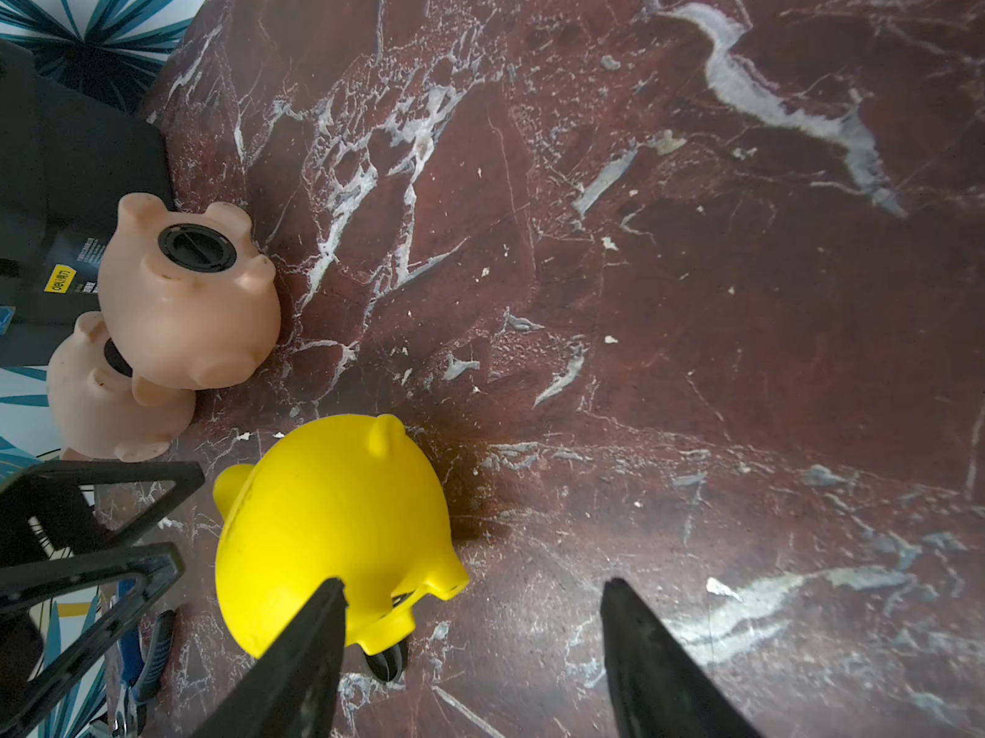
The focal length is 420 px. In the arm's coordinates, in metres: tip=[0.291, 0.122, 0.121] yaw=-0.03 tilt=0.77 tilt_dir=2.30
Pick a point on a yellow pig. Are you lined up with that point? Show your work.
Yellow pig: pixel (330, 530)
Going straight down, the gripper lands at: (610, 499)
Gap right in the picture ≈ -0.087 m
Gap up in the picture ≈ -0.008 m
Picture right, in the arm's axes = (cos(yaw), sin(yaw)) = (cos(-0.03), sin(-0.03)) = (1.000, -0.030)
Picture up, in the arm's axes = (-sin(yaw), cos(yaw)) = (0.030, 1.000)
Move = gap right × picture right + gap up × picture up = -0.087 × (1.000, -0.030) + (-0.008) × (0.030, 1.000) = (-0.087, -0.005) m
Target = tip + move = (0.291, 0.122) + (-0.087, -0.005) = (0.204, 0.117) m
Distance to move = √((-0.087)² + (-0.005)²) = 0.087 m
Lined up (within 0.02 m)? 0.087 ≥ 0.02, so no
